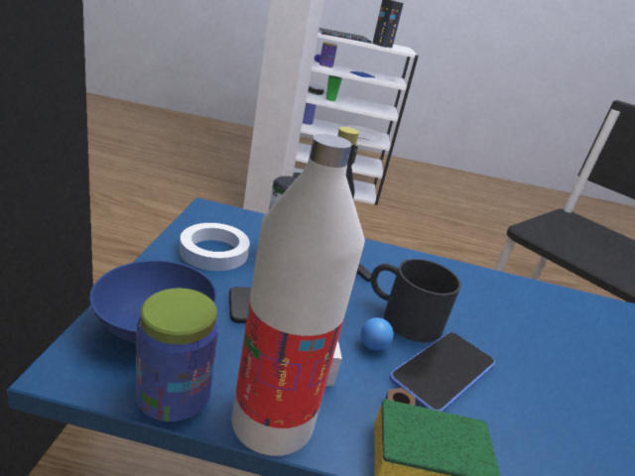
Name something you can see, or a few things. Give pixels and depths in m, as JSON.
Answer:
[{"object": "bottle", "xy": [298, 302], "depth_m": 0.390}, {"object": "mug", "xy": [416, 303], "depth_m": 0.655}, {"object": "phone", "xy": [443, 371], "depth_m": 0.624}, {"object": "jar", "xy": [176, 354], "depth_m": 0.443}]

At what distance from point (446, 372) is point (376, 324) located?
108mm

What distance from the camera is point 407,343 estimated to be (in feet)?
2.21

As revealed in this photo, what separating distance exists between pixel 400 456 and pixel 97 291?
388 mm

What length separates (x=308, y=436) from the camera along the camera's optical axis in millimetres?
494

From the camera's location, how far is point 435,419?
50.9cm

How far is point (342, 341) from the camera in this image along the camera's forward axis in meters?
0.65

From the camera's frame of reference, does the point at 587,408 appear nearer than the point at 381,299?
Yes

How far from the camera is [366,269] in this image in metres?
0.81

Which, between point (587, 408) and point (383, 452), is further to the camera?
point (587, 408)

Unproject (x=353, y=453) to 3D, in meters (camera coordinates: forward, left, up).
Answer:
(0.499, -0.037, -0.222)

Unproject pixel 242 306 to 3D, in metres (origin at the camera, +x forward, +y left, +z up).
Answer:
(0.661, 0.102, -0.094)

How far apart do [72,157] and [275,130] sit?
1.15 metres

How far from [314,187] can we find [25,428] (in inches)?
36.43

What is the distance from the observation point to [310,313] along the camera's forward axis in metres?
0.40

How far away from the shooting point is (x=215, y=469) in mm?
1108

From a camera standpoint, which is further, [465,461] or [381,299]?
[381,299]

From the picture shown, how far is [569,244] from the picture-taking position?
1457mm
